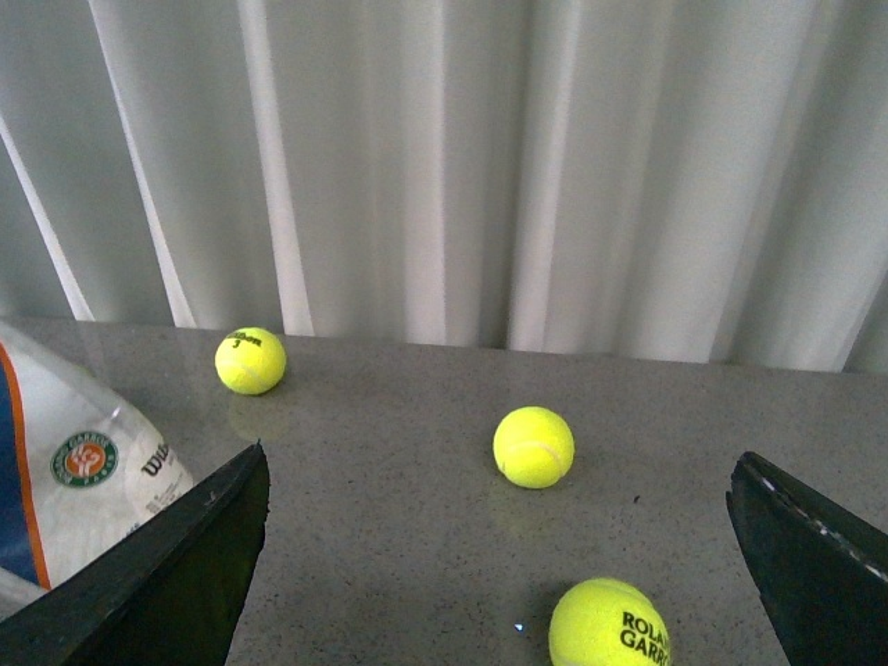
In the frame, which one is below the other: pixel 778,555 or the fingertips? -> pixel 778,555
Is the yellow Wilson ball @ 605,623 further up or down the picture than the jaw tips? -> down
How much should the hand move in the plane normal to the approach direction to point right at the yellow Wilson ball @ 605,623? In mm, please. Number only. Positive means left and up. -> (-79, -213)
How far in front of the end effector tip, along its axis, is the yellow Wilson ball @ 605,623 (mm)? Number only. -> 105
